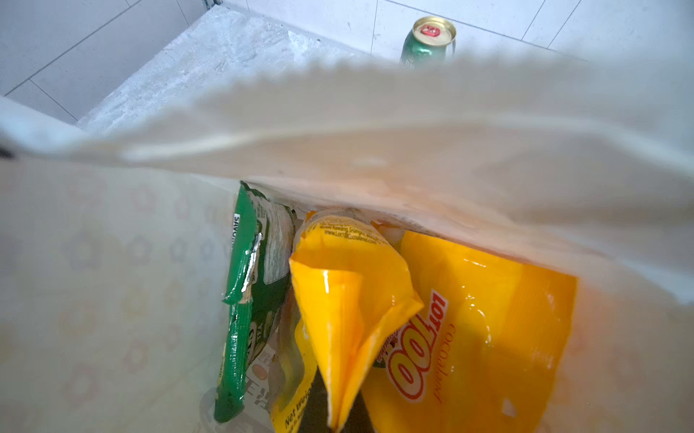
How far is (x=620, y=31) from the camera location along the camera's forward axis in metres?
0.312

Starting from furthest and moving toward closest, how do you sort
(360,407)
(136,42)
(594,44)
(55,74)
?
(136,42)
(55,74)
(594,44)
(360,407)

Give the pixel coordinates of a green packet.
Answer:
(255, 270)

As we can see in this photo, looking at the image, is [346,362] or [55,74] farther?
[55,74]

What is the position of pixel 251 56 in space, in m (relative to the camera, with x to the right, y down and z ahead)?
(-0.161, -0.323, 0.472)

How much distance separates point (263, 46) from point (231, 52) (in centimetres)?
6.3

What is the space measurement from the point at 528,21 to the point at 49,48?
746 mm

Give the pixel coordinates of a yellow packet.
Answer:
[349, 299]

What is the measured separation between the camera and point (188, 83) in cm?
44.7

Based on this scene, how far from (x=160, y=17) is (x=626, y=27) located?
78.1 cm

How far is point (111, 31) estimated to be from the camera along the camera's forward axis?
1.508 ft

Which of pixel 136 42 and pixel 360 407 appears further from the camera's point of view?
pixel 136 42

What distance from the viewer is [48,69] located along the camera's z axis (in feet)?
1.354

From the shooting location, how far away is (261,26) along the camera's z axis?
1.665ft

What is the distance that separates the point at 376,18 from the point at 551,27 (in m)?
0.264

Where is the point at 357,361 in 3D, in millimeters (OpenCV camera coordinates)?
(7, 38, 76)

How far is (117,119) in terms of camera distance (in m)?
0.416

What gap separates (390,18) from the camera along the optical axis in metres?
0.429

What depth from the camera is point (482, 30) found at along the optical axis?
37.8cm
